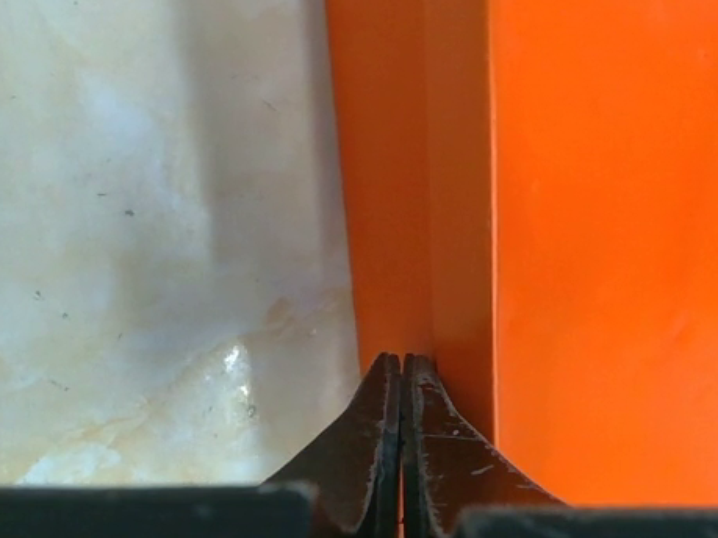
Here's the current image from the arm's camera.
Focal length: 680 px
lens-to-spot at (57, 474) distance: 14.6 centimetres
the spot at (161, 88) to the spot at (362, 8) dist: 4.4 centimetres
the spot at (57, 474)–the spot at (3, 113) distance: 7.5 centimetres
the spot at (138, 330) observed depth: 14.8 centimetres
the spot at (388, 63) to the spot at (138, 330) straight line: 7.7 centimetres
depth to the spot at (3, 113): 12.5 centimetres
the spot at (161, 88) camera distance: 13.8 centimetres
